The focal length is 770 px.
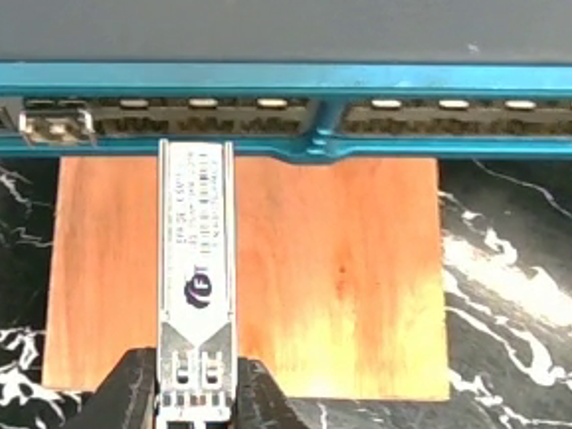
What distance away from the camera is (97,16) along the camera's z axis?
14.5 centimetres

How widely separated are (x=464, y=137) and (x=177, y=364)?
0.306ft

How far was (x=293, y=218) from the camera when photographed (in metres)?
0.45

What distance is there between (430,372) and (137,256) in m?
0.17

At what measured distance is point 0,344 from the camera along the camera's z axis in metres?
0.41

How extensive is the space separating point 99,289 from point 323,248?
128mm

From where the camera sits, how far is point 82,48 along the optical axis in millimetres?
143

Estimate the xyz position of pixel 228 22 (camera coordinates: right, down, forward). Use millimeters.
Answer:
(-11, -36, 148)

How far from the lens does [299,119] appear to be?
169 millimetres

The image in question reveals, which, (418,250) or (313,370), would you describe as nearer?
(313,370)

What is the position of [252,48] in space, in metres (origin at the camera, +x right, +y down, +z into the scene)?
(-0.007, -0.031, 0.147)

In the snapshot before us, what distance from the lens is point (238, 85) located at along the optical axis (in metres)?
0.15

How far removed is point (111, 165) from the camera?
445 mm

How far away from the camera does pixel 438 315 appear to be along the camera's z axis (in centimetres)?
44.2

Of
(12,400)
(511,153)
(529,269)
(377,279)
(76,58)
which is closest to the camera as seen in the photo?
(76,58)

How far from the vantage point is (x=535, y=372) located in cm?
45.0

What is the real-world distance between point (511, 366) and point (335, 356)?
105 mm

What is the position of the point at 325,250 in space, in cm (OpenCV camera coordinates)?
(2.2, 2.1, 44.5)

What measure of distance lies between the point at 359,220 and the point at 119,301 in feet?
0.48

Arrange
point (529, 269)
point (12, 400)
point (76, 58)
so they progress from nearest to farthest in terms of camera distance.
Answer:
point (76, 58) → point (12, 400) → point (529, 269)

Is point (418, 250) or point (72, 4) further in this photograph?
point (418, 250)

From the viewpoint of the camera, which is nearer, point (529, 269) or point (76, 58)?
point (76, 58)

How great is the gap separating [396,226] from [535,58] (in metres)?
0.30
